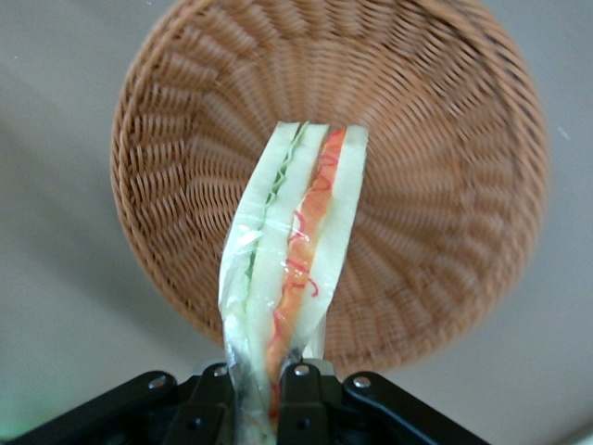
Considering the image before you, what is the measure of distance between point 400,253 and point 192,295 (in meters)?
0.17

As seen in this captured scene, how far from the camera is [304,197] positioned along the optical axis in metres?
0.15

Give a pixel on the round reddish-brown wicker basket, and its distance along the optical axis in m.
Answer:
(435, 139), 0.257 m

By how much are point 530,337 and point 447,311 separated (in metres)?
0.11

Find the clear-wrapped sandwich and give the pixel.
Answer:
[295,251]

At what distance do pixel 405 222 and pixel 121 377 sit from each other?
1.165 ft

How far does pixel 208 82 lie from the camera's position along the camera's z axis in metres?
0.26

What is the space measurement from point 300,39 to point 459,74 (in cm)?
10.8

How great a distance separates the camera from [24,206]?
34.6cm

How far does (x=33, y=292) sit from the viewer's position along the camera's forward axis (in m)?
0.38

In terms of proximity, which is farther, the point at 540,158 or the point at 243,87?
the point at 243,87

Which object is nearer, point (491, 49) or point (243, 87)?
point (491, 49)

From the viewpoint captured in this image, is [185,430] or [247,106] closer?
[185,430]

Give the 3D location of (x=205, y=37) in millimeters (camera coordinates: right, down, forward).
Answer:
(-61, -123, 232)

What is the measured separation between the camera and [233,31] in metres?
0.24

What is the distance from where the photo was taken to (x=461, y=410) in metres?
0.35

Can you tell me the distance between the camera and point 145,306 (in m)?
0.36

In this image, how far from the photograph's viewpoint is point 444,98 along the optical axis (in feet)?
0.80

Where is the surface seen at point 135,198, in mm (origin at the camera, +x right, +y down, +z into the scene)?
(-124, -22, 272)
